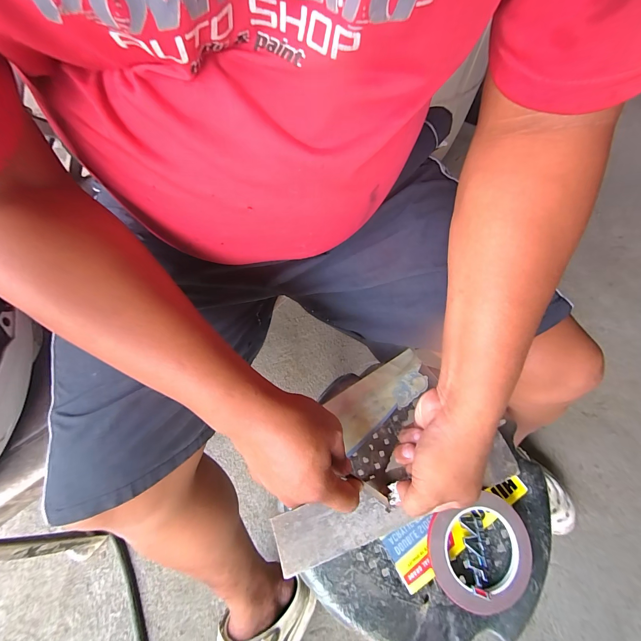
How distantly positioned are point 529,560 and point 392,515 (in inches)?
6.05

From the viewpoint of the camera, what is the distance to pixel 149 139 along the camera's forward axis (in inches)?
8.05

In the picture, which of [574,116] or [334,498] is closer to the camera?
[574,116]

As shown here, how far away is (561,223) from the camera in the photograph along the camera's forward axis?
22.5 centimetres

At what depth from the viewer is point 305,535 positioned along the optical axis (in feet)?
1.072

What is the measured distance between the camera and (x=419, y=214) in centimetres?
35.5

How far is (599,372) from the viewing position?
32.2 cm

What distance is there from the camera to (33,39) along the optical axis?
0.506 ft

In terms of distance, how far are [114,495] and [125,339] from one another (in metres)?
0.187

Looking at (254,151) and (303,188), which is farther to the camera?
(303,188)

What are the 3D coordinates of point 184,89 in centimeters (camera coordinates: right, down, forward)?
(-8.7, -14.7, 19.3)

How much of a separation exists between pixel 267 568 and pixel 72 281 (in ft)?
2.085

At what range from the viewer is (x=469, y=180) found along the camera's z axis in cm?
26.3

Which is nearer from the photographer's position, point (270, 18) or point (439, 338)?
point (270, 18)

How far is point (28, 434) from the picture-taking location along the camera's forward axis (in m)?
0.388

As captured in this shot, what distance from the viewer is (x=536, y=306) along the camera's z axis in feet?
0.788

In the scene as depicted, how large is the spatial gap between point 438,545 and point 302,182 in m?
0.391

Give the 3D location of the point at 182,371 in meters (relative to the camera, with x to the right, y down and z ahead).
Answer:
(-0.110, 0.041, 0.240)

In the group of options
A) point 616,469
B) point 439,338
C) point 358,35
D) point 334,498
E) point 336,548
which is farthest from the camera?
point 616,469

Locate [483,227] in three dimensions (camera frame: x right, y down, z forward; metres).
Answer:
(0.134, -0.076, 0.249)

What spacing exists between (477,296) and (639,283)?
122.1 centimetres

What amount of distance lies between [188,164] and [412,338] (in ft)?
1.062

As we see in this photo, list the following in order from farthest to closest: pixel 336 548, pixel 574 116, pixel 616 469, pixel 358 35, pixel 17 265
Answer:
pixel 616 469 > pixel 336 548 > pixel 574 116 > pixel 17 265 > pixel 358 35
